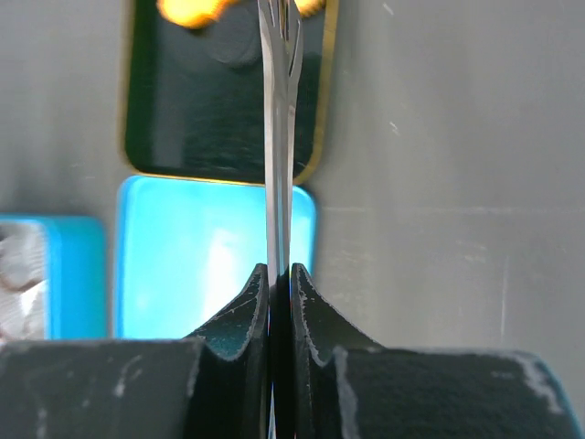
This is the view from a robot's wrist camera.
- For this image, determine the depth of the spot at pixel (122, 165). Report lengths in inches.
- 13.4 inches
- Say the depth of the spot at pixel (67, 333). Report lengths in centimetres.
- 31.4 centimetres
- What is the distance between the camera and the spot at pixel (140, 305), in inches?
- 13.3 inches
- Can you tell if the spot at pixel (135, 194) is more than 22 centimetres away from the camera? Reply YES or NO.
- YES
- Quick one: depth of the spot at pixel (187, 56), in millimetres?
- 308 millimetres
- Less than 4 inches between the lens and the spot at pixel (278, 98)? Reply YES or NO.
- NO
